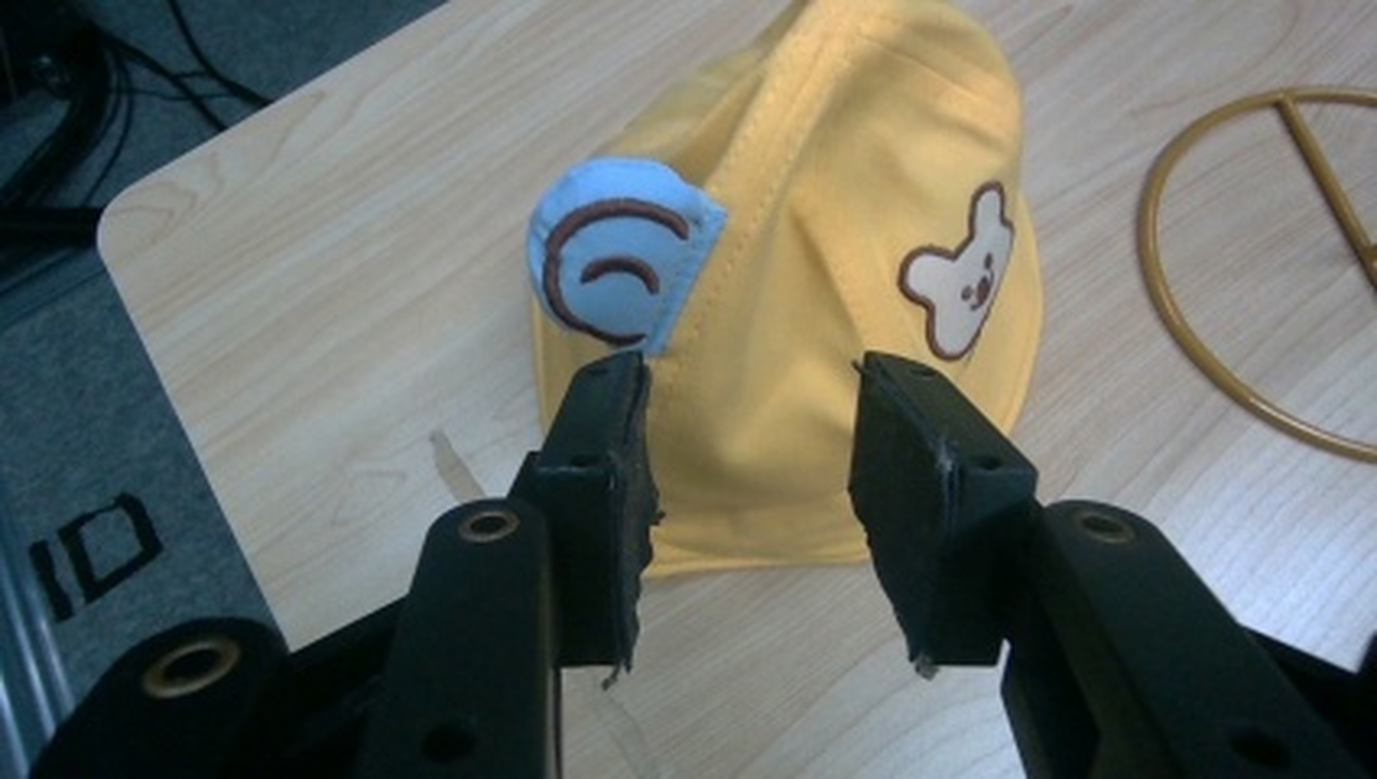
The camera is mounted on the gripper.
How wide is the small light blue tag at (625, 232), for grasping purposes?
Around 3.8 cm
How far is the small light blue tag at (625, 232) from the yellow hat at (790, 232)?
Around 5.1 cm
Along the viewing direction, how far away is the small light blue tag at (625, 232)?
Around 14.3 cm
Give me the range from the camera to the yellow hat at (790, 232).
Around 17.6 cm
